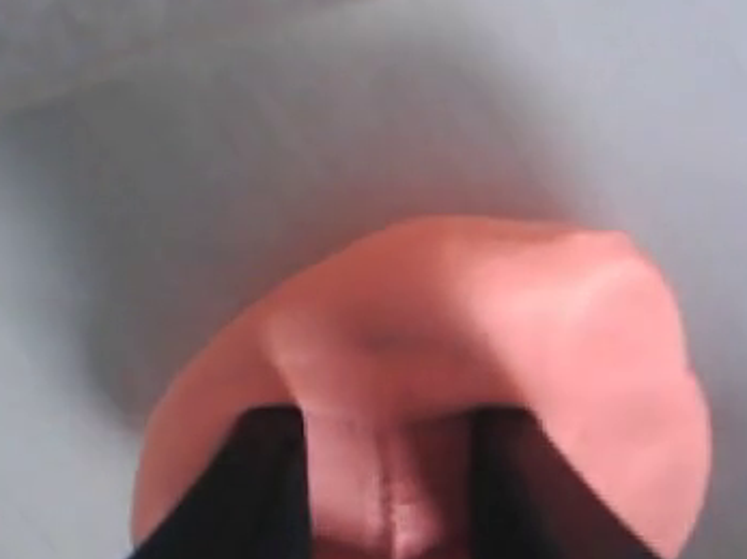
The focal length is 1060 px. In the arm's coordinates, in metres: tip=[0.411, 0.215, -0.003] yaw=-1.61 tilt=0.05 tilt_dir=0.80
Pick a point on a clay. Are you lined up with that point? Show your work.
Clay: pixel (558, 338)
Spot straight below the gripper: (395, 486)
Error right in the picture ~ 0.017 m
Error up in the picture ~ 0.019 m
Picture right, in the arm's axes = (cos(yaw), sin(yaw)) = (cos(-1.61), sin(-1.61)) = (-0.039, -0.999)
Picture up, in the arm's axes = (-sin(yaw), cos(yaw)) = (0.999, -0.039)
Move = error right * picture right + error up * picture up = 0.017 * (-0.039, -0.999) + 0.019 * (0.999, -0.039) = (0.018, -0.018) m
New position = tip + move = (0.411, 0.215) + (0.018, -0.018) = (0.429, 0.197) m
Length of the move = sqrt(0.018**2 + (-0.018)**2) = 0.025 m
Lined up (within 0.02 m)? 0.025 >= 0.02, so no
